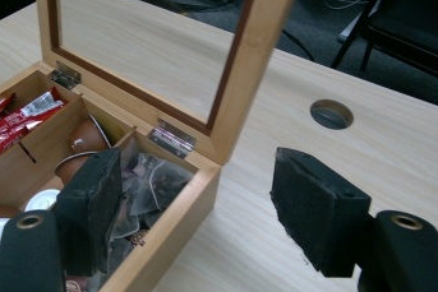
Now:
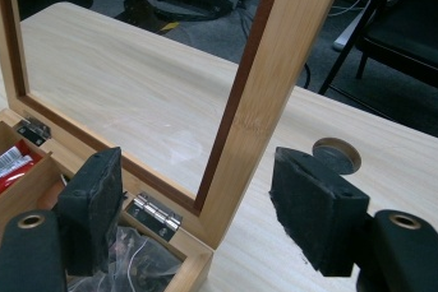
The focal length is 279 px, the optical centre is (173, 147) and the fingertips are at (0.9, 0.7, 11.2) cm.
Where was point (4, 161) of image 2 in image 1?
[40, 103]
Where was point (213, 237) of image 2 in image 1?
[221, 155]
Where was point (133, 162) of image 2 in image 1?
[155, 97]
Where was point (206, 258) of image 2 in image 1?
[215, 171]
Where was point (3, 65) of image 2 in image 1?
[41, 21]
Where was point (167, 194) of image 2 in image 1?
[184, 120]
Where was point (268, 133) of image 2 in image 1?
[267, 49]
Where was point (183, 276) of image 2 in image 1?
[195, 182]
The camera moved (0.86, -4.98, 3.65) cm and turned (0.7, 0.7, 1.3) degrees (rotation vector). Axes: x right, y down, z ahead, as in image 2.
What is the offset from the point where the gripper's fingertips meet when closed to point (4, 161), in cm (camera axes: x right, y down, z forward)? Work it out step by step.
In image 1: (40, 103)
Lens distortion: small
Without the rotation = (40, 103) rotated by (-0.7, -0.7, -1.3) degrees = (35, 109)
Disparity in y = 109 - 161 = -52 px
Pixels from centre = 109 - 147 = -38 px
Depth = (focal length * move down - pixels from centre * move ahead) / disparity = (279 * (-4.98) - (-38) * 3.65) / (-52) = (-1389.42 - (-138.7)) / (-52) = -1250.72 / (-52) = 24.1 cm
Right of the camera: about -14.8 cm
Down from the camera: about 1.2 cm
Offset = (right, down, depth) - fingertips = (-14.8, 1.2, 24.1) - (0.9, 0.7, 11.2) = (-15.7, 0.5, 12.9) cm
Between the fingers? no
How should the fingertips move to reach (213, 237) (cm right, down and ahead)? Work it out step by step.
In image 1: (221, 155)
Lens distortion: small
Without the rotation = (221, 155) rotated by (-0.7, -0.7, -1.3) degrees = (218, 157)
Disparity in y = 157 - 237 = -80 px
Pixels from centre = 157 - 147 = 10 px
Depth = (focal length * move down - pixels from centre * move ahead) / disparity = (279 * (-4.98) - 10 * 3.65) / (-80) = (-1389.42 - 36.5) / (-80) = -1425.92 / (-80) = 17.8 cm
Right of the camera = (x - centre x) * depth / focal length = (213 - 173) * 17.8 / 279 = 2.6 cm
Down from the camera = (y - centre y) * depth / focal length = (237 - 147) * 17.8 / 279 = 5.7 cm
Offset = (right, down, depth) - fingertips = (2.6, 5.7, 17.8) - (0.9, 0.7, 11.2) = (1.7, 5.0, 6.6) cm
Between the fingers? no
